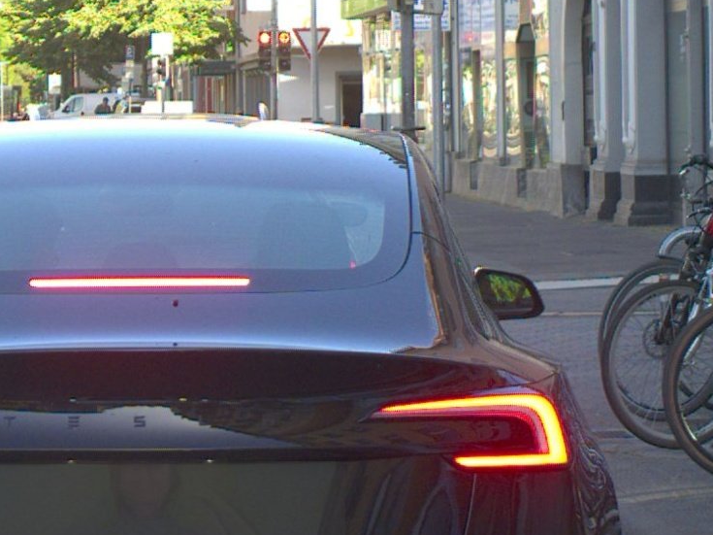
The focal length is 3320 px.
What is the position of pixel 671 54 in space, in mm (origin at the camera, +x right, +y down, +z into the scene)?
(3527, -2374, 37541)

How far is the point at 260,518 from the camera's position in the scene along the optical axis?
5.80m

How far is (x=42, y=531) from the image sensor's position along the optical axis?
574cm

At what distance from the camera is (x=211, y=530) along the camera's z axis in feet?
18.9

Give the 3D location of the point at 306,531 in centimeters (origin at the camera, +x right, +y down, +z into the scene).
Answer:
(-9, 45, 567)

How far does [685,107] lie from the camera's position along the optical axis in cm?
3753

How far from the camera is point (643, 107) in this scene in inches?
1549

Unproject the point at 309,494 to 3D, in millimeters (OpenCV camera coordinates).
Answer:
(-79, 385, 5704)

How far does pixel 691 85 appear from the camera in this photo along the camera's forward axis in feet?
123

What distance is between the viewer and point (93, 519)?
5.75 metres

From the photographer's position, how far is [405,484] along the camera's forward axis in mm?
5694

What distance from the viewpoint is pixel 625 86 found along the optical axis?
39.6m
